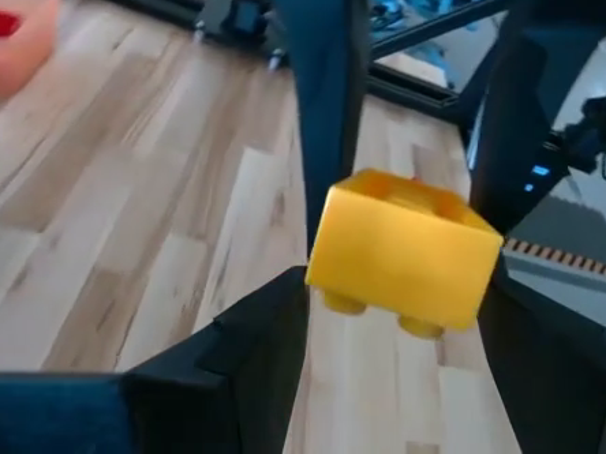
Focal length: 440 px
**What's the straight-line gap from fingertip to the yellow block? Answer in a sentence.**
The gap between the jaw tips and the yellow block is about 3.1 centimetres.

